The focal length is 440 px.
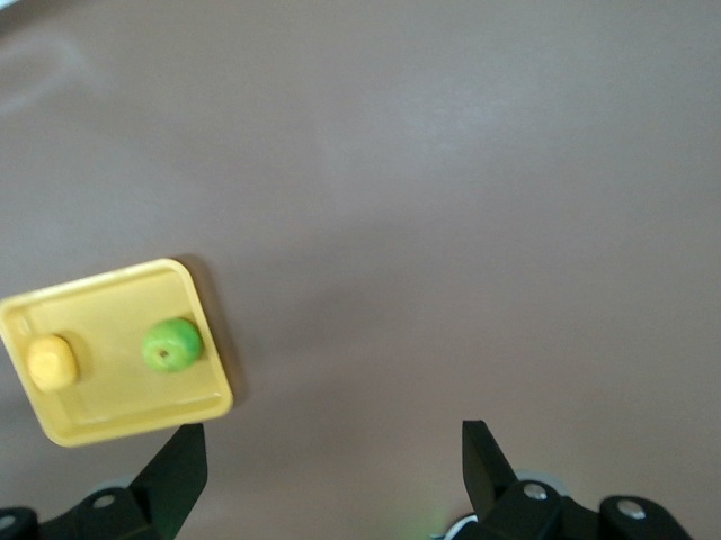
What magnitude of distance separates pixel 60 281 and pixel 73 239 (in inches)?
3.03

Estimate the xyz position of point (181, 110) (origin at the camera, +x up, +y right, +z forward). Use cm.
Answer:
(23.0, -25.8, 61.7)

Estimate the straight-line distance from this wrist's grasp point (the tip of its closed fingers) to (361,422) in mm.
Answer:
577

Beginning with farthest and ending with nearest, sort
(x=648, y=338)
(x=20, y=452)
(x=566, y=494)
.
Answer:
(x=20, y=452) → (x=566, y=494) → (x=648, y=338)

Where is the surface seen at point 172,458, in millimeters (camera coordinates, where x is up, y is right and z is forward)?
(-54, -55, 125)

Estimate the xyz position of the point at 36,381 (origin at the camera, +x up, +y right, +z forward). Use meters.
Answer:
(-0.173, -0.511, 0.676)

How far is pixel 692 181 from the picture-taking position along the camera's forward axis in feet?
1.94

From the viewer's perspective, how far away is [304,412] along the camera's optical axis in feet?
2.34

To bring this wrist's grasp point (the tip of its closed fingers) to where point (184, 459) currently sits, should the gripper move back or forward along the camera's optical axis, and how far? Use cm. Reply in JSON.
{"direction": "back", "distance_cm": 3.2}

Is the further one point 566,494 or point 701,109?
point 566,494

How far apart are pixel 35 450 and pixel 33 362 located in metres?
0.22

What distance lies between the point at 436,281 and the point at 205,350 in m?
0.38

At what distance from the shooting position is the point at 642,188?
0.60 m

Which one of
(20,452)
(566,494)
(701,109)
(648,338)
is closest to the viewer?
(701,109)

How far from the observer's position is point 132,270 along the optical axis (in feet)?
2.12

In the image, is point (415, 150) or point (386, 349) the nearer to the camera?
point (415, 150)

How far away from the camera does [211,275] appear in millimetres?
670

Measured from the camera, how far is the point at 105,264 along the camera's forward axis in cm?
67.8

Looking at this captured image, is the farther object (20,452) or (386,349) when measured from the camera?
(20,452)

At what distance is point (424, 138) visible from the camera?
0.60 metres

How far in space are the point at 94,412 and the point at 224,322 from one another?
29.2 cm

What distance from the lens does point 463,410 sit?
693 millimetres

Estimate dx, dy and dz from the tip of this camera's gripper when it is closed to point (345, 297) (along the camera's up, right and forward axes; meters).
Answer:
(0.021, -0.016, 0.500)

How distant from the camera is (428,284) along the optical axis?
0.65 meters

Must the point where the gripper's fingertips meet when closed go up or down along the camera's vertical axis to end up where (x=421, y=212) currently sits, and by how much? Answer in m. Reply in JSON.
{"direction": "up", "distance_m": 0.146}

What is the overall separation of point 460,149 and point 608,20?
0.24m

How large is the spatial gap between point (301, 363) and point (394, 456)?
0.22 meters
